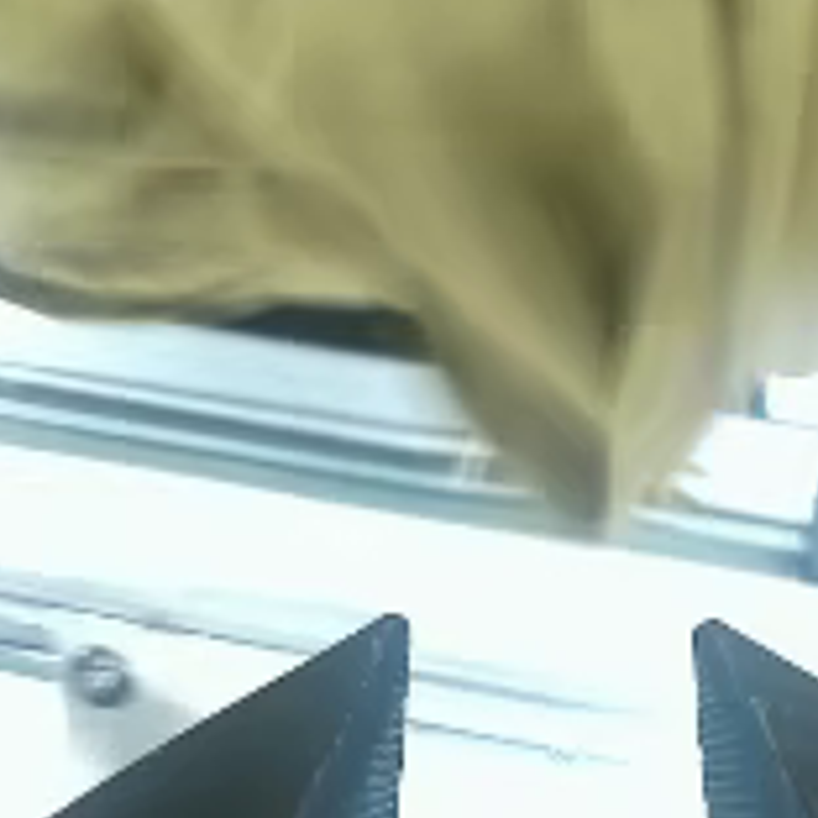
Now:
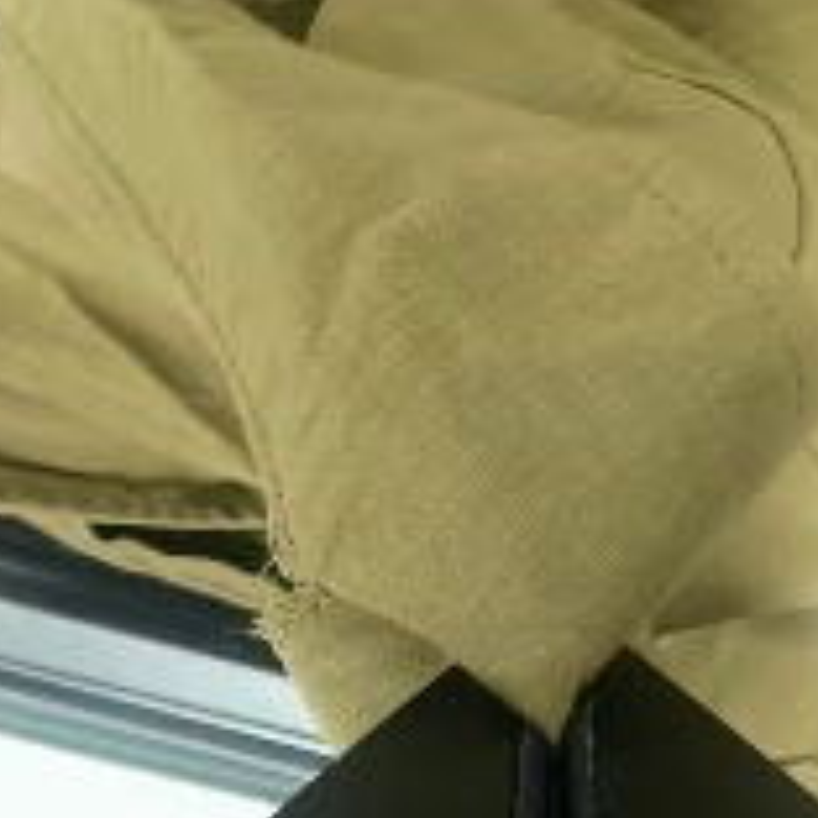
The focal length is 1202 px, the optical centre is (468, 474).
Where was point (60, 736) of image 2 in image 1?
[30, 442]
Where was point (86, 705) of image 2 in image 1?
[51, 400]
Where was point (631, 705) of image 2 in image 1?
on the gripper
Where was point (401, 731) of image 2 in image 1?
on the gripper
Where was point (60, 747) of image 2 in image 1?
[32, 455]
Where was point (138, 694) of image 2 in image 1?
[106, 380]
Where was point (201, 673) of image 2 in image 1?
[171, 344]
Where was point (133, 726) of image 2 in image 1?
[106, 420]
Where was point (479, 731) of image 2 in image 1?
on the gripper
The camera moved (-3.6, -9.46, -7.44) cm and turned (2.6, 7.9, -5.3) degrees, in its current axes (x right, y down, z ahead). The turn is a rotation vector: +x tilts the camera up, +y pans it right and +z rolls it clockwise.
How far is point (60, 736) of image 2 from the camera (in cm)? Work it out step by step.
Match in image 1: (30, 442)
Lens distortion: small
Corrected for the turn = (30, 442) rotated by (-2.6, -7.9, 5.3) degrees = (-166, 445)
Parallax in y = 445 − 736 = -291 px
Pixels from centre = 445 − 474 = -29 px
Depth = (focal length × move down − pixels from centre × move ahead) / parallax = (1202 × (-9.46) − (-29) × (-7.44)) / (-291) = (-11370.92 − 215.76) / (-291) = -11586.68 / (-291) = 39.8 cm
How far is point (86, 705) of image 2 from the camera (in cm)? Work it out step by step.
Match in image 1: (51, 400)
Lens distortion: small
Corrected for the turn = (51, 400) rotated by (-2.6, -7.9, 5.3) degrees = (-137, 404)
Parallax in y = 404 − 705 = -301 px
Pixels from centre = 404 − 474 = -70 px
Depth = (focal length × move down − pixels from centre × move ahead) / parallax = (1202 × (-9.46) − (-70) × (-7.44)) / (-301) = (-11370.92 − 520.8) / (-301) = -11891.72 / (-301) = 39.5 cm
